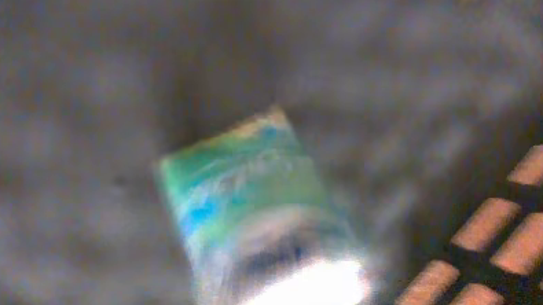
Input: what is distance of the spot at <425, 201> to the camera
(in mm) A rough figure will do.
Output: 192 millimetres
Input: How far does the spot at <386, 3> lie from the point of view of this shot in mm? A rough figure will do.
Output: 180 millimetres
Input: What's the camera depth reading for the spot at <161, 198> in mm? A rough figure will do.
Output: 172 millimetres
Input: The spot at <231, 80> is how far from the camera in mm? A rough figure will do.
Output: 173 millimetres
Input: How far away from the viewer does the spot at <536, 30> sit in mm? A rough figure will do.
Output: 193 millimetres
Input: Could you tell me how far apart the spot at <161, 198> and the spot at <536, 30> really are in mm? A rough figure will do.
Output: 172 millimetres
